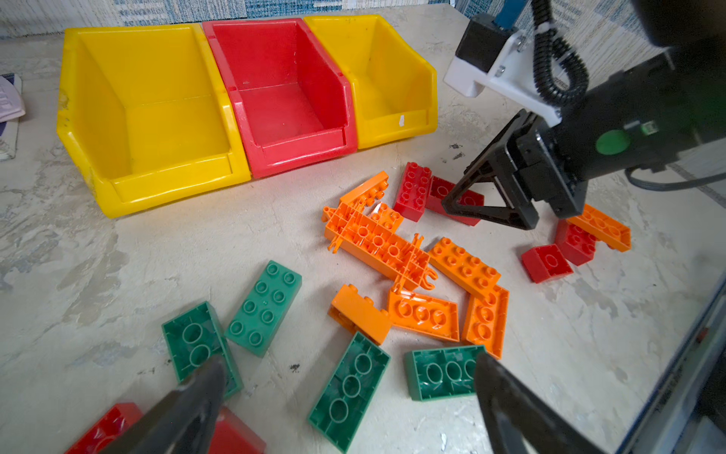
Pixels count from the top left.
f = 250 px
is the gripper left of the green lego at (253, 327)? No
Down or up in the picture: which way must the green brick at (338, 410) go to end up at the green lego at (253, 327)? Up
